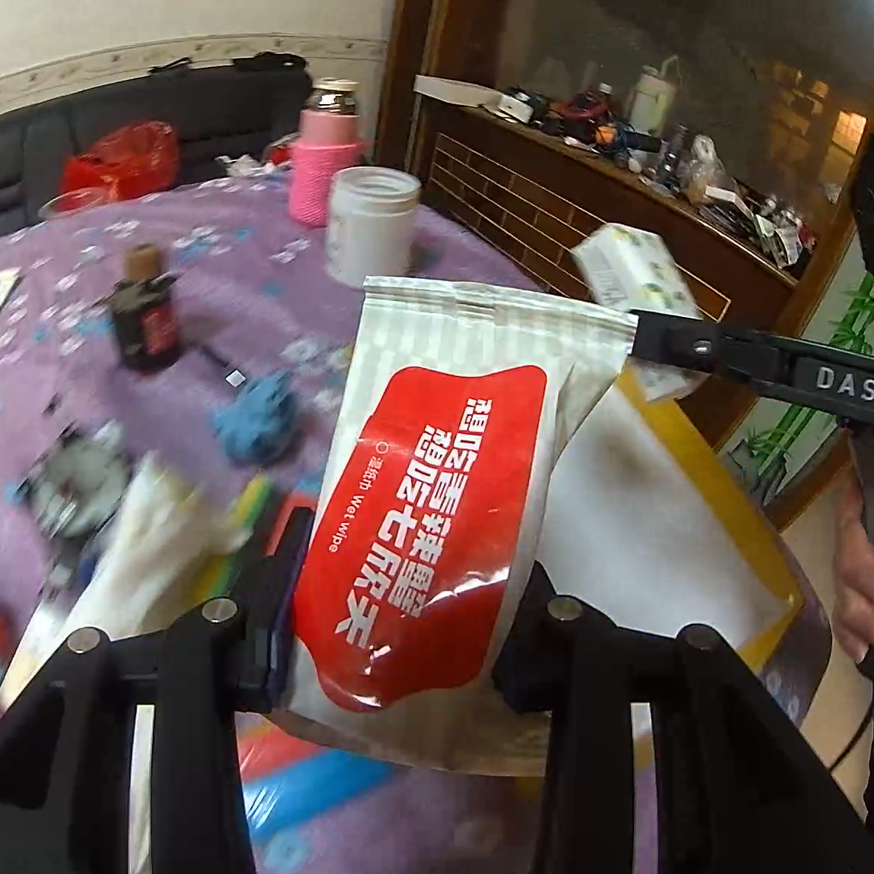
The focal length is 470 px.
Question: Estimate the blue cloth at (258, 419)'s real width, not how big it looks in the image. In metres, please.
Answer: The blue cloth at (258, 419): about 0.055 m.

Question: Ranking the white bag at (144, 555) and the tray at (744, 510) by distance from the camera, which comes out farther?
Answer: I think the tray.

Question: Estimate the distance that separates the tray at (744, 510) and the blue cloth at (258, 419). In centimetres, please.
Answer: Straight line: 34.2 cm.

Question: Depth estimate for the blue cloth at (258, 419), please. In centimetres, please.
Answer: It's 26.9 cm away.

